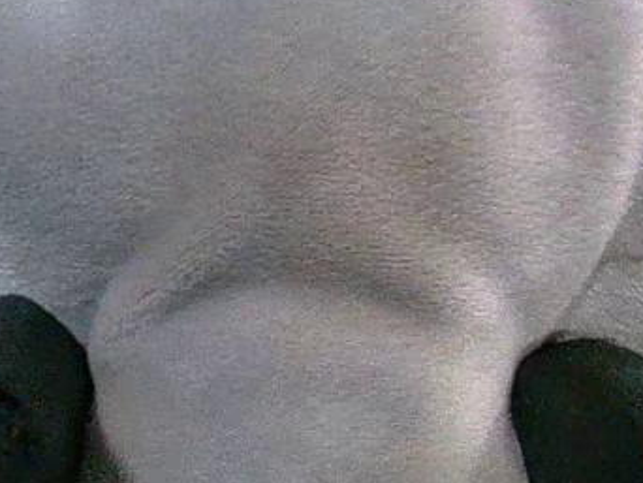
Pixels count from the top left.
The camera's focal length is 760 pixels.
The camera sees point column 495, row 260 at a depth of 8.3 cm.
The distance of point column 343, row 455 from point column 299, row 342 is about 1.3 cm.
In the real scene, point column 495, row 260 and point column 566, row 235 are separated by 0.8 cm, point to point.
In this image, the depth of point column 397, row 55 is roughly 7.4 cm.
Point column 21, row 149 and point column 623, row 8 sit about 6.2 cm from each other.
